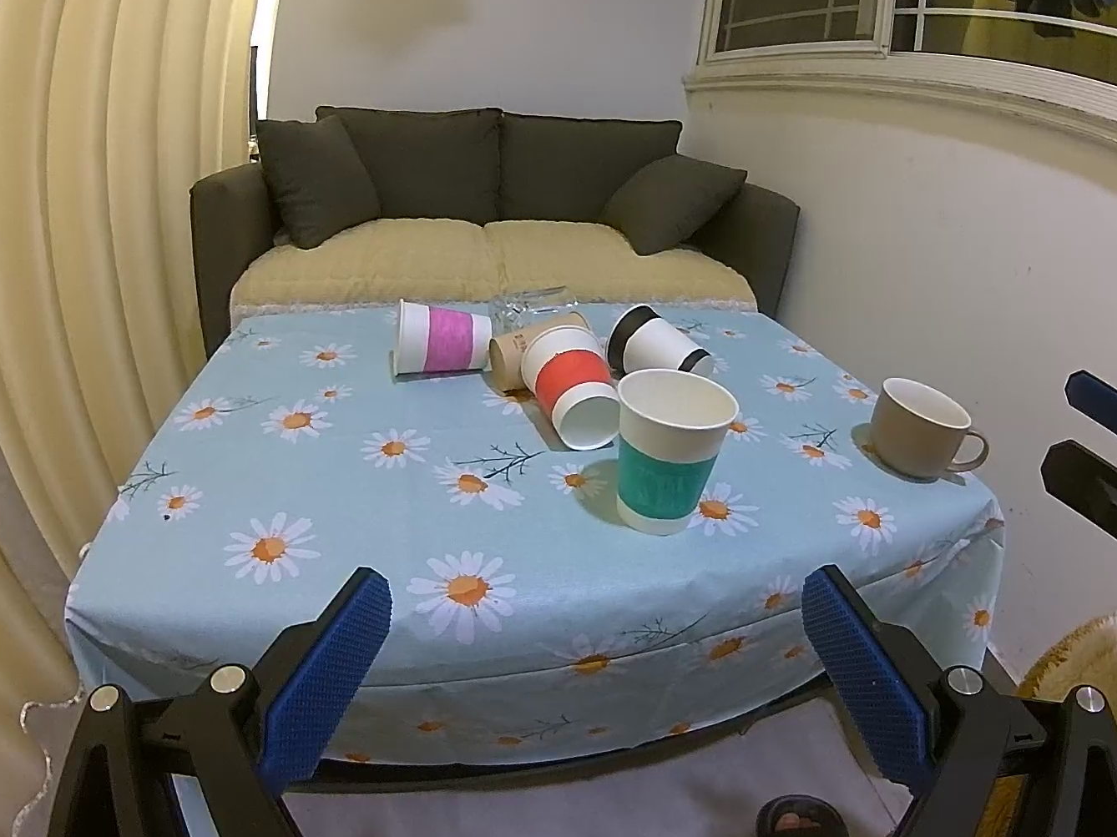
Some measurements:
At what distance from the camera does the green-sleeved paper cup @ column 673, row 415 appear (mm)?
306 millimetres.

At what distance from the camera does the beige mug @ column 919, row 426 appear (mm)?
399 millimetres.

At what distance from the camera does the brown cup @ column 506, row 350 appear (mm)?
450 millimetres.

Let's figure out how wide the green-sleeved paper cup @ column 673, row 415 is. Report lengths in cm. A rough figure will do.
6 centimetres.

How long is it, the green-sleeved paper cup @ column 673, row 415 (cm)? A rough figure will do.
11 centimetres.

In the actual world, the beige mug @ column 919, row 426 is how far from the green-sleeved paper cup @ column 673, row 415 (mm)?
260 millimetres.

